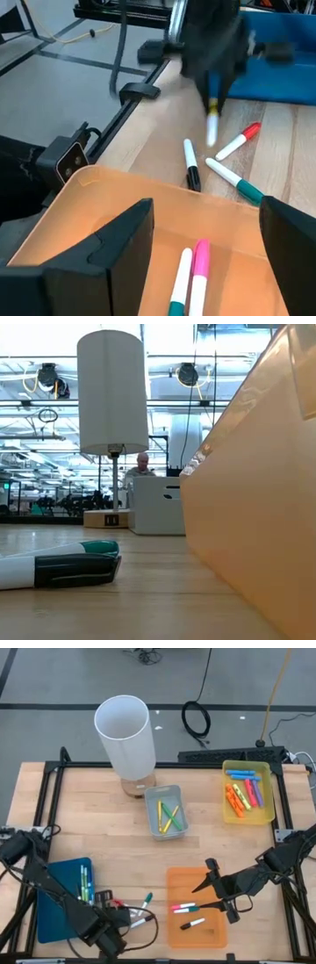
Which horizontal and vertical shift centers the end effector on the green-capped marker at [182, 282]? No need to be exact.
Left 6 mm; down 131 mm.
